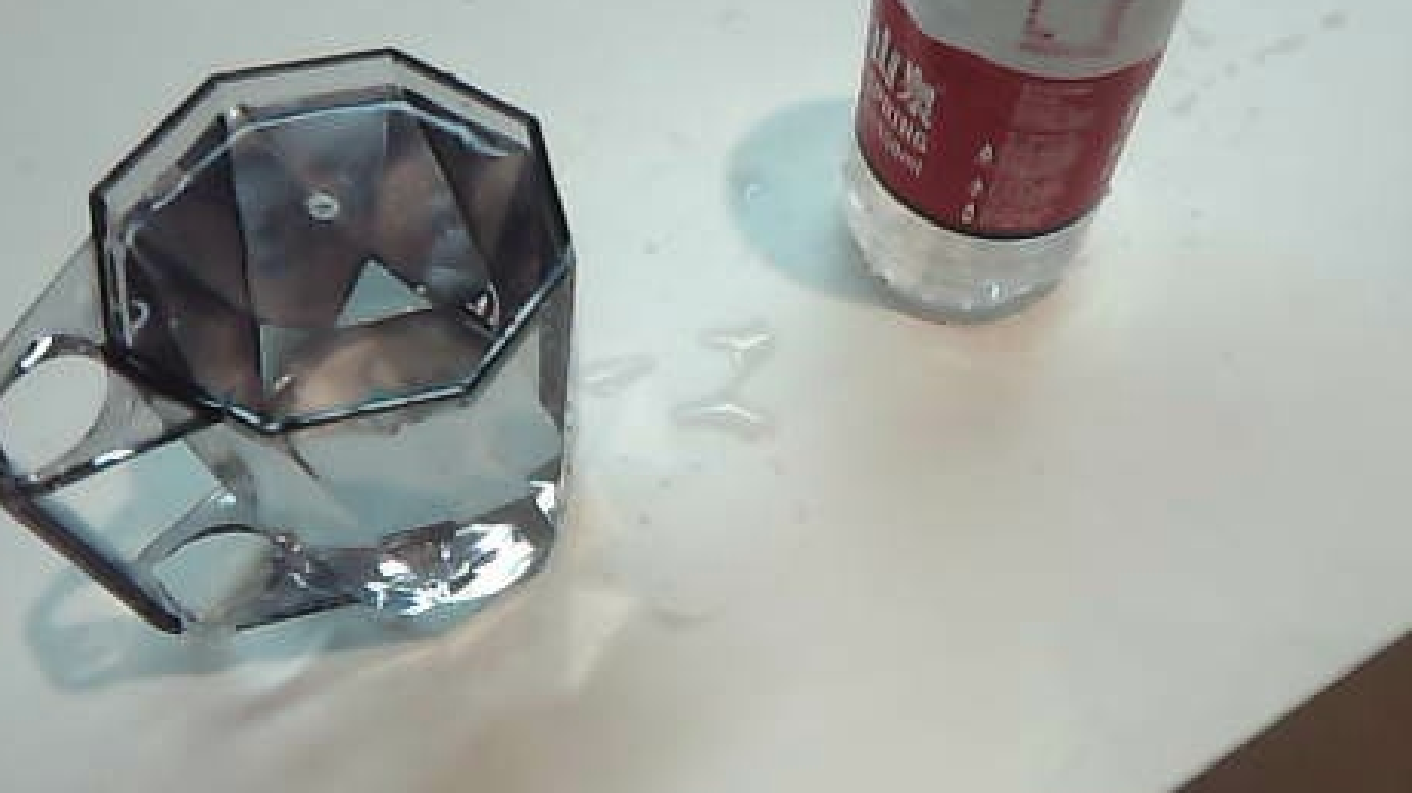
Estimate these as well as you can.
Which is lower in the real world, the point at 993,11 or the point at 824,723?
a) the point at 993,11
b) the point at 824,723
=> b
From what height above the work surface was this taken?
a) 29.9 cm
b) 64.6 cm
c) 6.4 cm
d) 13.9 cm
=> a
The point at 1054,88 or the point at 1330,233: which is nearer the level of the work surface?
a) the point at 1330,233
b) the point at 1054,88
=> a
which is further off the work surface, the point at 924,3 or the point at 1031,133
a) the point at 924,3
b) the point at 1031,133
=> a
